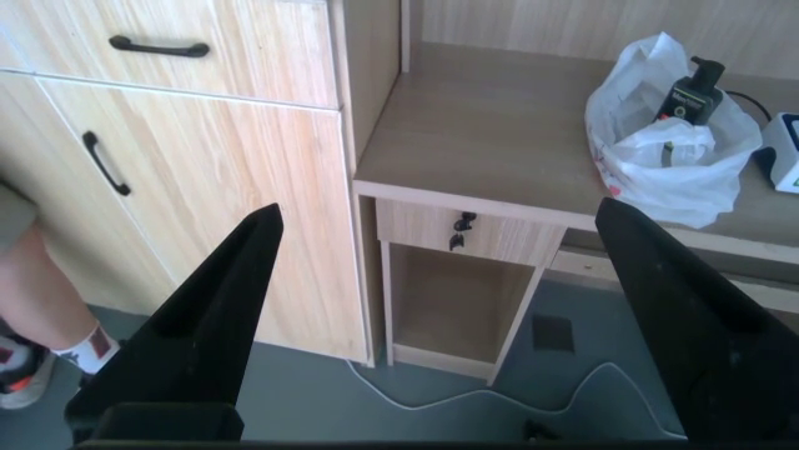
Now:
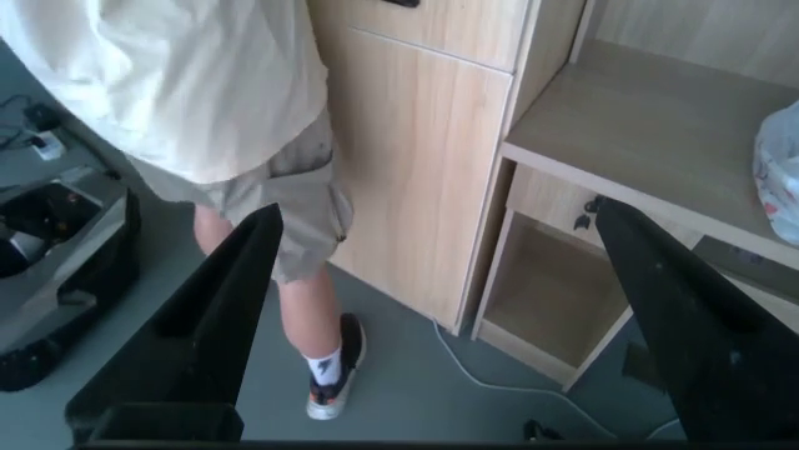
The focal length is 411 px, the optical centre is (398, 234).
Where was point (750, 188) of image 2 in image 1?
[593, 171]
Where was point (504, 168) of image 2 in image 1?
[364, 204]
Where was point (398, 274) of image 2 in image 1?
[292, 327]
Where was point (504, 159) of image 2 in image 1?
[361, 196]
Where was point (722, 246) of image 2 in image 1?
[584, 230]
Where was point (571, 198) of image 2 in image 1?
[439, 220]
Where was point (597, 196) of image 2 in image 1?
[463, 214]
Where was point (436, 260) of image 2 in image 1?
[326, 306]
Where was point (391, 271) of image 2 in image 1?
[284, 327]
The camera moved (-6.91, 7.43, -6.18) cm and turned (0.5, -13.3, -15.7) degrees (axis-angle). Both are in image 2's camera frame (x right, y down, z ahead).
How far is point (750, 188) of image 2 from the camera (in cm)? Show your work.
Same point in image 1: (593, 171)
Lens distortion: small
Corrected for the turn = (593, 171) rotated by (-0.5, 13.3, 15.7) degrees = (737, 243)
Shift in y = 243 - 188 = 55 px
Pixels from centre = 243 - 234 = 9 px
Depth = (focal length × move down - pixels from centre × move ahead) / shift = (411 × 7.43 - 9 × (-6.18)) / 55 = (3053.73 - (-55.62)) / 55 = 3109.35 / 55 = 56.5 cm
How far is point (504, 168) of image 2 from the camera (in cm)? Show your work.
Same point in image 1: (364, 204)
Lens distortion: small
Corrected for the turn = (364, 204) rotated by (-0.5, 13.3, 15.7) degrees = (468, 212)
Shift in y = 212 - 168 = 44 px
Pixels from centre = 212 - 234 = -22 px
Depth = (focal length × move down - pixels from centre × move ahead) / shift = (411 × 7.43 - (-22) × (-6.18)) / 44 = (3053.73 - 135.96) / 44 = 2917.77 / 44 = 66.3 cm
